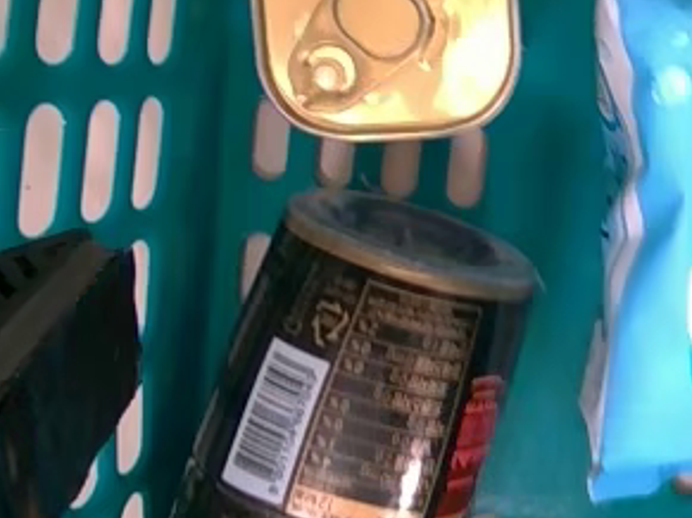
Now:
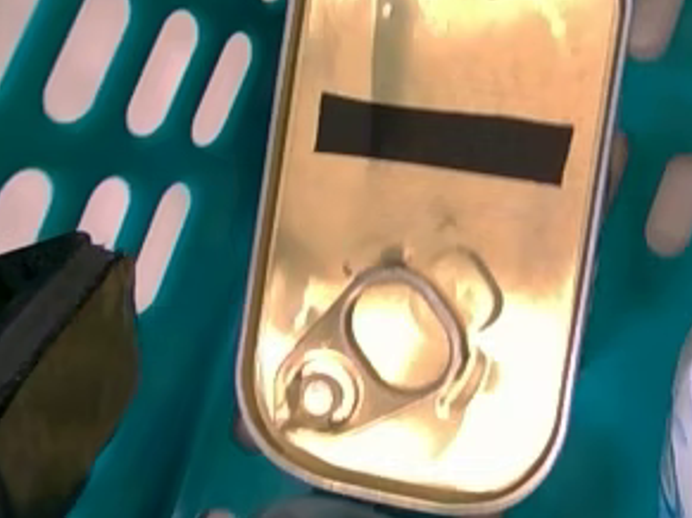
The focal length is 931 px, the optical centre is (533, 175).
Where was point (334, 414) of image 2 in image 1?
[341, 86]
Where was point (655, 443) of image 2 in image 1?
[590, 96]
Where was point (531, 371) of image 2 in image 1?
[484, 17]
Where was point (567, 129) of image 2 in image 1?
out of view
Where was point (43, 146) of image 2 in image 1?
out of view
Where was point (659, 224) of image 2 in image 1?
out of view
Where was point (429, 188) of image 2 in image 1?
out of view
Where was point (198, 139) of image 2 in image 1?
out of view
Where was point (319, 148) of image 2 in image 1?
out of view
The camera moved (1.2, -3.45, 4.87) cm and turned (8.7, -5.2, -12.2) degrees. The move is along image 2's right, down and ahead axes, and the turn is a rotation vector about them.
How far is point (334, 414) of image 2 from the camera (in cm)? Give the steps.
In image 1: (341, 86)
Lens distortion: small
Without the rotation = (341, 86) rotated by (-8.7, 5.2, 12.2) degrees = (436, 198)
Disparity in y = 198 − 414 = -216 px
Pixels from centre = 198 − 175 = 23 px
Depth = (focal length × move down − pixels from centre × move ahead) ÷ disparity = (931 × (-3.45) − 23 × 4.87) ÷ (-216) = (-3211.95 − 112.01) ÷ (-216) = -3323.96 ÷ (-216) = 15.4 cm
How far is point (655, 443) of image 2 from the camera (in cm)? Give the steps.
In image 1: (590, 96)
Lens distortion: small
Without the rotation = (590, 96) rotated by (-8.7, 5.2, 12.2) degrees = (676, 260)
Disparity in y = 260 − 443 = -183 px
Pixels from centre = 260 − 175 = 85 px
Depth = (focal length × move down − pixels from centre × move ahead) ÷ disparity = (931 × (-3.45) − 85 × 4.87) ÷ (-183) = (-3211.95 − 413.95) ÷ (-183) = -3625.9 ÷ (-183) = 19.8 cm
